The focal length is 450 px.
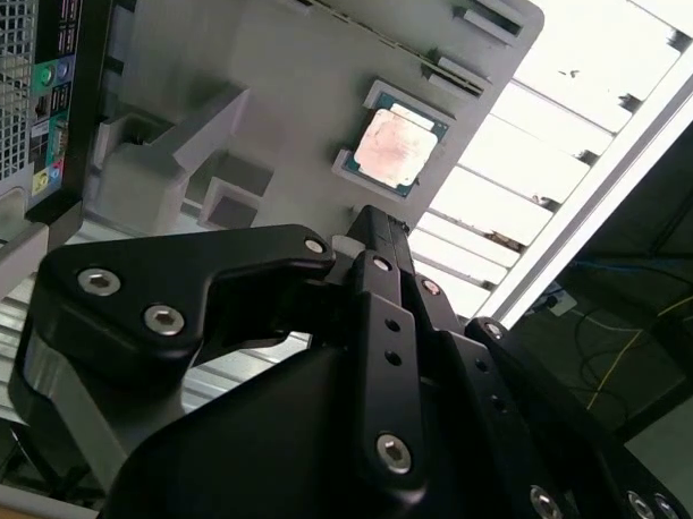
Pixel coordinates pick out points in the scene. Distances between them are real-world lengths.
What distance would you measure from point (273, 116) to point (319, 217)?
0.077m

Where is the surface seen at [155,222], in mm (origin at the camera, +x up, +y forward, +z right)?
(14, 176, -75)

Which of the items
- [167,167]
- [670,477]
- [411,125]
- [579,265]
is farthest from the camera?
[670,477]

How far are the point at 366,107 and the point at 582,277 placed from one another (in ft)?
3.969

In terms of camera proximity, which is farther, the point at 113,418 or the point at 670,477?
the point at 670,477

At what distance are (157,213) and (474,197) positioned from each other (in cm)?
22.3

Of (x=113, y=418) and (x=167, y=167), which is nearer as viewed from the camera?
(x=113, y=418)

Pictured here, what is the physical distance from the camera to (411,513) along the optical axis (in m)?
0.063

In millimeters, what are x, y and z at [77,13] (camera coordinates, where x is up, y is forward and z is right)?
(139, 249, -152)

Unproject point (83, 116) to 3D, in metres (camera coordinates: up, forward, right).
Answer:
(0.092, 0.283, -0.168)

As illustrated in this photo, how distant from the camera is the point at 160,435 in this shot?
6.1 cm

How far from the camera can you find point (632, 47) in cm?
26.5

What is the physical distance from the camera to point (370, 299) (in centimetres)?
10.1

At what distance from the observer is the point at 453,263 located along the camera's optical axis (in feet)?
1.154

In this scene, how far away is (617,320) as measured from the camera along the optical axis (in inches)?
54.22

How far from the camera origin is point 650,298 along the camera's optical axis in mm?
1306

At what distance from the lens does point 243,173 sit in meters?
0.291

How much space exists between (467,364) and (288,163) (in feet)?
0.777

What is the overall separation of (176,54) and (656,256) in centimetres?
131.8

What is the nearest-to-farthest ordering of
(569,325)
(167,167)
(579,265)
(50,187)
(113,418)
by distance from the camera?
1. (113,418)
2. (167,167)
3. (50,187)
4. (579,265)
5. (569,325)

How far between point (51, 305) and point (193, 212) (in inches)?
11.06

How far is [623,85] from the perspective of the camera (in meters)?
0.277

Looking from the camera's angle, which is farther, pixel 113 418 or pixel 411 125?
pixel 411 125
